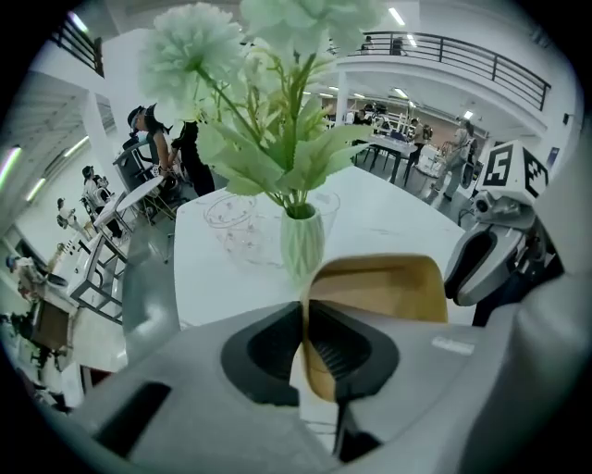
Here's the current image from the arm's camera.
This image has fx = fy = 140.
[request] Which one's further back, the ribbed green vase at (301, 245) or the spot at pixel (376, 161)? Use a full sentence.
[reply] Looking at the ribbed green vase at (301, 245) and the spot at pixel (376, 161), the one further back is the spot at pixel (376, 161).
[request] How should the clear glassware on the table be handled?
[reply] Gently, with a light, steady grip.
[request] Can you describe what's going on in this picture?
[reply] A wrist or hand-held camera looks over a white table with artificial-looking flowers, clear glassware and a tan, wood-coloured object near the black gripper fingers. Another gripper with a black-and-white marker cube is on the right. Behind the table is a large, bright hall with a railed upper level, where several people are working around tables and equipment.
[request] How much is the distance from the ribbed green vase at (301, 245) to the spot at pixel (393, 231) (mm)? Use a full sentence.
[reply] The real-world distance between the ribbed green vase at (301, 245) and the spot at pixel (393, 231) is approximately 255mm.
[request] Is the distance from the camera to the containers at (388, 283) smaller than the distance from the camera to the spot at pixel (376, 225)?
[reply] yes
[request] The spot at pixel (393, 231) closer than 400mm to the lens?
[reply] yes
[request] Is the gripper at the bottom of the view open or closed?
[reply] It looks closed or nearly closed, with its black fingertips almost together around the edge of the tan object.
